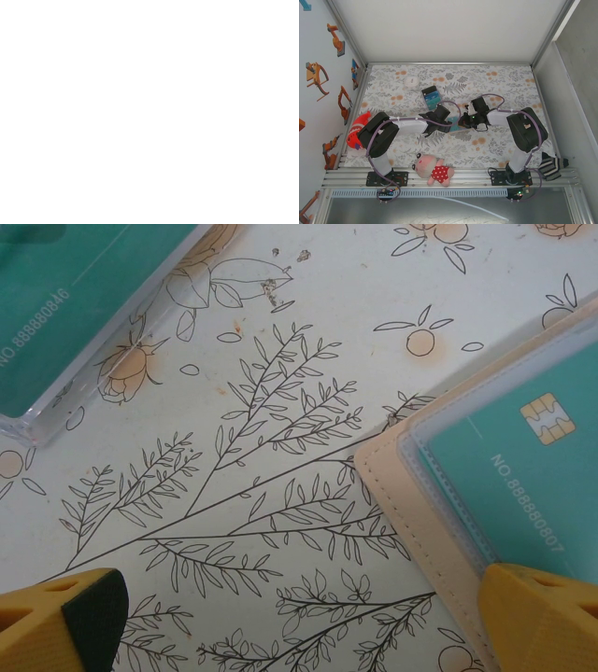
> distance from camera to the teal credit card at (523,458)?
94 mm
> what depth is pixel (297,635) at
101 mm
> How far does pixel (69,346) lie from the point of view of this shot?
106 mm
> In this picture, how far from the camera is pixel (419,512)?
101 mm
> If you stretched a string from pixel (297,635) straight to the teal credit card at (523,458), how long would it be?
76 mm
